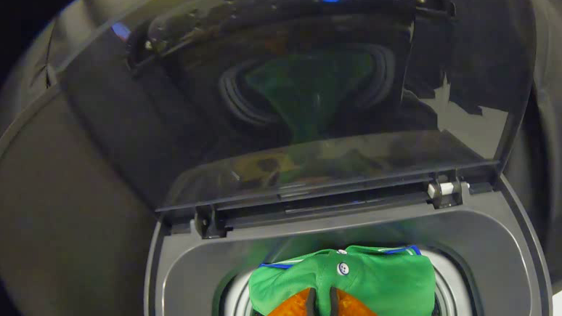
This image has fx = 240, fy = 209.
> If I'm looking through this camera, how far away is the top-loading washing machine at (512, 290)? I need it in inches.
That's 3.8 inches.
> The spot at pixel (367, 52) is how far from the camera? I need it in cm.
Somewhere near 11.8 centimeters.
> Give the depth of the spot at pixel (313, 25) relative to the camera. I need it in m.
The spot at pixel (313, 25) sits about 0.108 meters away.
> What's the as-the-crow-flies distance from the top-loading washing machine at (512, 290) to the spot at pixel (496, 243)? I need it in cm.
Roughly 5.8 centimeters.
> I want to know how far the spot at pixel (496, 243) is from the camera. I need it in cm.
13.7 centimeters, roughly.
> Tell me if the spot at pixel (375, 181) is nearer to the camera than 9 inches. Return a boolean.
true
